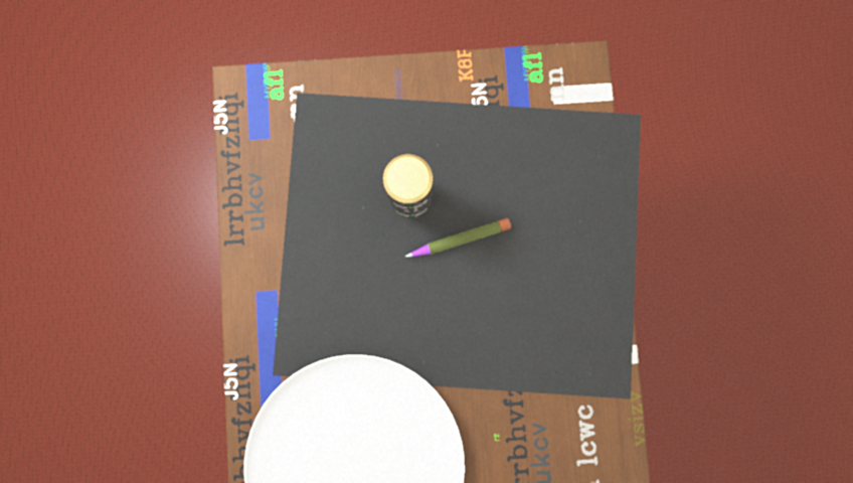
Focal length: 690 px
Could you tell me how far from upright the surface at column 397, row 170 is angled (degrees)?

90

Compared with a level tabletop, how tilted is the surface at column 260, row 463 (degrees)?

20

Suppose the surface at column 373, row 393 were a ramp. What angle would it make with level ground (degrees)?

0

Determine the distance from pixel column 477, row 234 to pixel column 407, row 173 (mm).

156

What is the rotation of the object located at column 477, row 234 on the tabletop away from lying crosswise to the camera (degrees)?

18

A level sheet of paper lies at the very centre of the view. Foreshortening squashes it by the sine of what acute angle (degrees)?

84

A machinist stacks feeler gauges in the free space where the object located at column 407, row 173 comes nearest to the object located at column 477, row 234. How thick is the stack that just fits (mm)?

36

